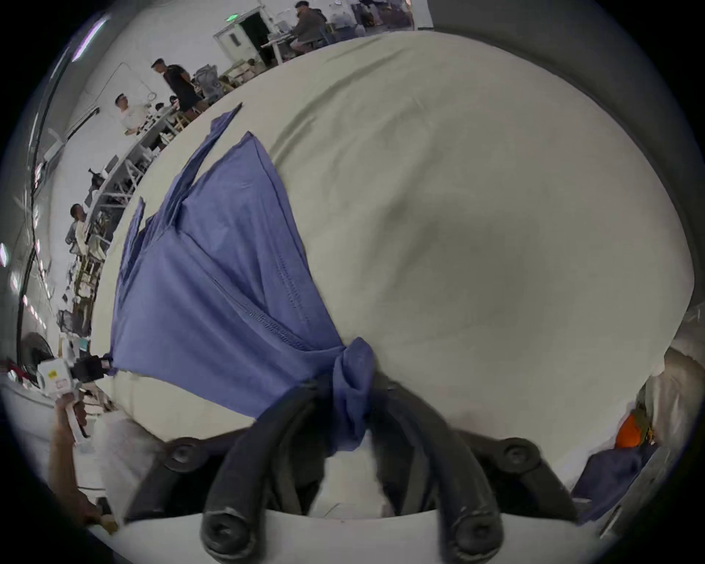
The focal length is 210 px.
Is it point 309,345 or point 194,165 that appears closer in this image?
point 309,345

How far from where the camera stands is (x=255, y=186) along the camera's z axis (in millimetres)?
190

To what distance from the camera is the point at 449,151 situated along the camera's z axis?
139mm

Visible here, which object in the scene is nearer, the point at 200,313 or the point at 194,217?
the point at 200,313

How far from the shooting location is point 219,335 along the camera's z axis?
0.128 meters

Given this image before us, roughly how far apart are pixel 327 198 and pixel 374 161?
51mm

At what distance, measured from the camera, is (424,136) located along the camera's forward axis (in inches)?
5.88

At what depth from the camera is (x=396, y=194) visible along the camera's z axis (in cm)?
14.3

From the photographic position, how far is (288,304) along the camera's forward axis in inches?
4.70

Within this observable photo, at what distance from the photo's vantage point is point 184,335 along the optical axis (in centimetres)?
13.4

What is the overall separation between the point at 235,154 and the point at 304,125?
116mm

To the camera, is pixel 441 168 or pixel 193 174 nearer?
pixel 441 168

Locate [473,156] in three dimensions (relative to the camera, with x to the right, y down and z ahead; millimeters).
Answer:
(101, -105, 135)

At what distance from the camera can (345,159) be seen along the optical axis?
166mm

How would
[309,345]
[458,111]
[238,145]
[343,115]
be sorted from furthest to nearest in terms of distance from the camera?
[238,145], [343,115], [458,111], [309,345]

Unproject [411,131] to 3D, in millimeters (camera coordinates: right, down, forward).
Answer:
(54, -139, 155)

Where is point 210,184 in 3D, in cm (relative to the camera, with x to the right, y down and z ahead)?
(-20.5, -14.2, 23.5)

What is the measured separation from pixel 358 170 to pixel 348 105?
0.441 ft

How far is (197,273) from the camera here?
5.52 inches

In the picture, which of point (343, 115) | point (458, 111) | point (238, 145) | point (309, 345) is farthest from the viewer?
point (238, 145)

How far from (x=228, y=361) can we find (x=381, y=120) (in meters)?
0.255

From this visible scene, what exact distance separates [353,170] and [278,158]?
3.93 inches
